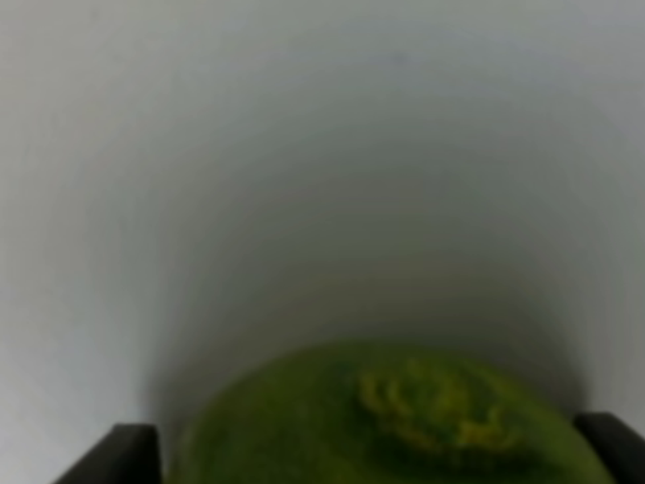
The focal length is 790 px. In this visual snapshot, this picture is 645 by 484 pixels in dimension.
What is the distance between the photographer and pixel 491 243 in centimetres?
12.4

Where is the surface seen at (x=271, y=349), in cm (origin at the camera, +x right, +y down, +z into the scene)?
(-0.8, 1.8, 13.0)

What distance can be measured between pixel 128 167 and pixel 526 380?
73mm

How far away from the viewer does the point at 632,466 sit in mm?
111

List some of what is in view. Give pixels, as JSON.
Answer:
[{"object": "green fruit", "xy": [391, 478]}]

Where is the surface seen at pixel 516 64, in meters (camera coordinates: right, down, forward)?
(0.028, -0.025, 0.114)

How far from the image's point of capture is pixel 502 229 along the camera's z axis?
123mm

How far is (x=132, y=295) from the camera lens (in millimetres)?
126

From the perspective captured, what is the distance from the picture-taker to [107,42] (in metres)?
0.111

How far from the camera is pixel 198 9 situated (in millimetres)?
110

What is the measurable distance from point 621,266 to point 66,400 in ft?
0.306

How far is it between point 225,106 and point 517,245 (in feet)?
0.163

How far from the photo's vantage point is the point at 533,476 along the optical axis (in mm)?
94

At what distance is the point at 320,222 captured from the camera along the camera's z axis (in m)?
0.122

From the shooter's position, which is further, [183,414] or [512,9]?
[183,414]

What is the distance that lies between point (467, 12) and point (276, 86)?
2.8cm
